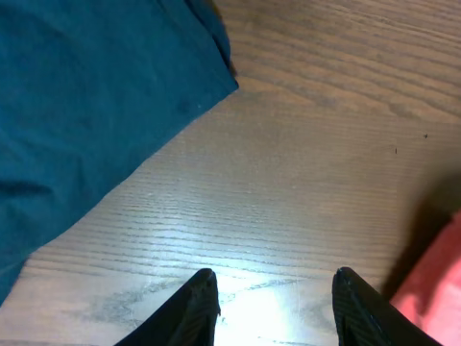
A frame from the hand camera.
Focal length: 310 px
Q1. Work out where to send the fingers, relative to themselves, to reach the fabric at [95, 73]. Answer in cm.
A1. In the end effector's own frame, reaching the fabric at [95, 73] takes a move of 12.0 cm left, 4.1 cm up and 14.3 cm forward.

